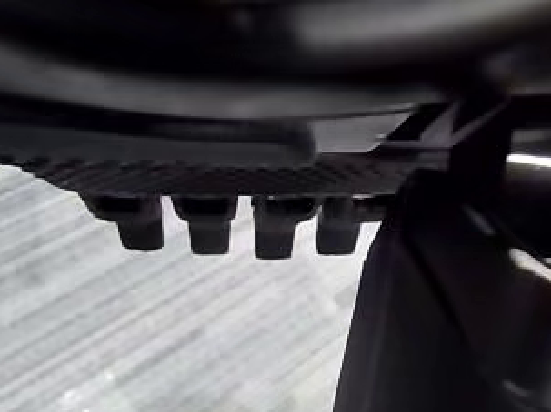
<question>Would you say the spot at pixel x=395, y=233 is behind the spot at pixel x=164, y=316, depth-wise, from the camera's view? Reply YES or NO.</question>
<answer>NO.</answer>
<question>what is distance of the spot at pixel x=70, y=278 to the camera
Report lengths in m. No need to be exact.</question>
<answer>About 0.58 m.</answer>
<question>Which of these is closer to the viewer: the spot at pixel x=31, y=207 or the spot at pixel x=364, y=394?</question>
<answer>The spot at pixel x=364, y=394.</answer>
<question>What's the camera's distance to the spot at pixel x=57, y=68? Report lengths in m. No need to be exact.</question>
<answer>About 0.05 m.</answer>
